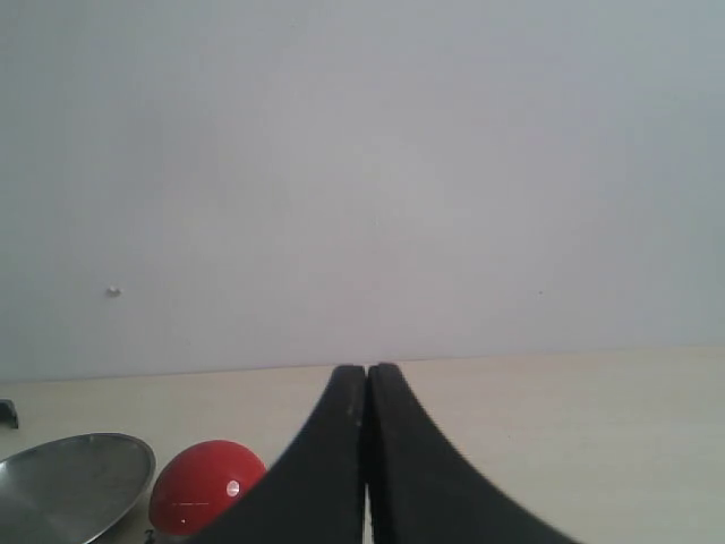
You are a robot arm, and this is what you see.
Of the spot at 429,306 and the red button @ 205,486, is the latter farther from the camera? Return JSON. Answer: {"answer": false}
How far back from the lens is the spot at 426,365? I need it in millimetres. Return JSON. Answer: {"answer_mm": 701}
Tell me whether the spot at 131,299 is closer to the camera than the spot at 267,433. Return JSON. Answer: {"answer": false}
From where this photo was taken, how far away is the spot at 713,49? I need it in millimetres. Return JSON. Answer: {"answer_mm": 593}
What's the depth of the spot at 559,110 in this frame? I need it in millimetres. Return JSON. Answer: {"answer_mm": 621}
From where this photo was taken, how far away is the spot at 411,43? I need it in millimetres. Return JSON. Answer: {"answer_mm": 608}
What's the length of the vector from the spot at 713,49 to the red button @ 205,486? I need it in millimetres. Return JSON. Answer: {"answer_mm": 645}
